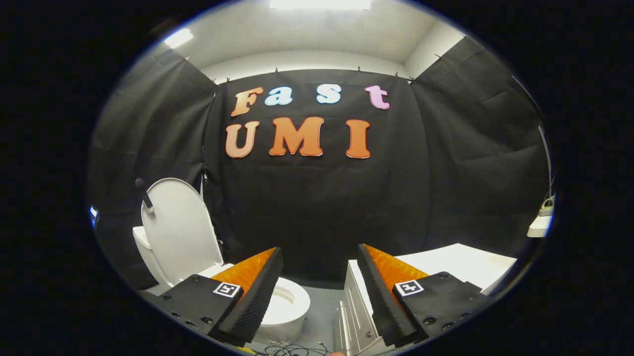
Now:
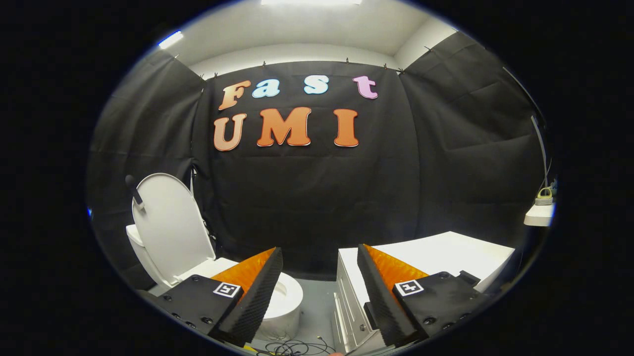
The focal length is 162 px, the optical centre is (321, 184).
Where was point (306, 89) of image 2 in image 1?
[318, 98]
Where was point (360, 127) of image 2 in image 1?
[372, 138]
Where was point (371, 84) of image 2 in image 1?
[383, 94]
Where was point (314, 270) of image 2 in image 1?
[322, 279]
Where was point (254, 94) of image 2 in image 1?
[267, 101]
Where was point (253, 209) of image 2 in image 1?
[263, 217]
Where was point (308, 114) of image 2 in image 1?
[320, 124]
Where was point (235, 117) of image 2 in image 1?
[247, 125]
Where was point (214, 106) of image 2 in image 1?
[226, 111]
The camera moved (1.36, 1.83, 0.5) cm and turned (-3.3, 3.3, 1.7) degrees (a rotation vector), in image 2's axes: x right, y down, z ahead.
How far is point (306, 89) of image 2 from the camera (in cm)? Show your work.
In image 1: (318, 98)
Lens distortion: too large to triangulate
Depth by eye ≈ 108.9 cm
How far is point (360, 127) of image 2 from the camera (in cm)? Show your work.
In image 1: (372, 138)
Lens distortion: too large to triangulate
Depth by eye ≈ 108.1 cm
